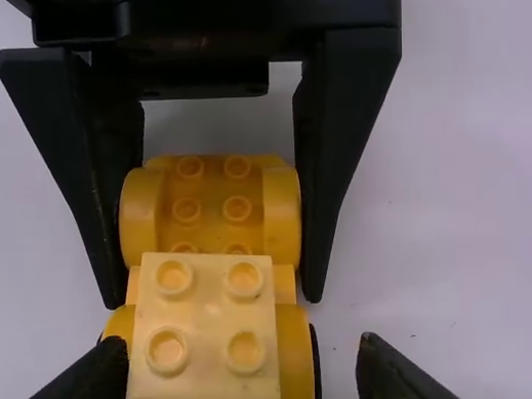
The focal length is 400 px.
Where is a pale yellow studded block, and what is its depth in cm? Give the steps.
Location: (204, 392)
Edges: (131, 352), (277, 352)
Size in pixels = 277 - 131 = 146 px
Real size: about 3.1 cm
Depth = focal length * real size / size in pixels = 400 * 3.1 / 146 = 8.5 cm
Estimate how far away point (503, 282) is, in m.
0.138
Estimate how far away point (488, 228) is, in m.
0.148
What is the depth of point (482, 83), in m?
0.182
